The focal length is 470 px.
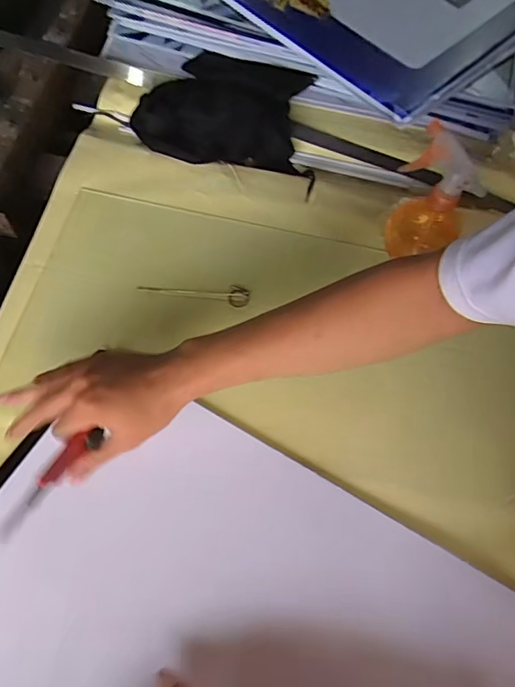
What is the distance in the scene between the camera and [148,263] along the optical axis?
1.926 feet

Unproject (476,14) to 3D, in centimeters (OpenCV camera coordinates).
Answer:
(32.8, -49.3, 70.5)

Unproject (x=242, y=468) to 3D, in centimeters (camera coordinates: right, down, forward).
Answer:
(-1.7, 14.6, 54.9)

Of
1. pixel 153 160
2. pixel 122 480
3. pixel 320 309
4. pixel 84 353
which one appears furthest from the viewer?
pixel 153 160

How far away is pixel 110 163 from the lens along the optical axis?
25.80 inches

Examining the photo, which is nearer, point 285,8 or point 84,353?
point 84,353

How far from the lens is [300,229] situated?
62.6cm

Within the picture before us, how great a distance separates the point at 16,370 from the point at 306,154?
1.616ft

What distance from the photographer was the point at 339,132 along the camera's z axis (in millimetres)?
712

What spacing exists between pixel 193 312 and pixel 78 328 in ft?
0.442

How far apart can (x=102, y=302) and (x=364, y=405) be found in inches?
13.08

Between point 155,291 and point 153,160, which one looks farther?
point 153,160

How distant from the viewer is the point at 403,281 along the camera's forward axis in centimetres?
40.2

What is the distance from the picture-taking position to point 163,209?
627mm

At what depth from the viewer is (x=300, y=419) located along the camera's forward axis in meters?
0.531

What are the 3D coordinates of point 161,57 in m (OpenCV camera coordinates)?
(-0.148, -0.438, 0.721)

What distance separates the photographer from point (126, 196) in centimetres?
63.1

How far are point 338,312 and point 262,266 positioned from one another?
0.671ft

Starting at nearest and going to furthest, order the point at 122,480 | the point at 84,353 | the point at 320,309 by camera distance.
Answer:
the point at 320,309 < the point at 122,480 < the point at 84,353

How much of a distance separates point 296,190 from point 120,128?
0.910ft

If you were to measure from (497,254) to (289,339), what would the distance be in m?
0.176

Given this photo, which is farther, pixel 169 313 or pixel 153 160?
pixel 153 160

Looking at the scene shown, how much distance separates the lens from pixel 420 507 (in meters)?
0.488
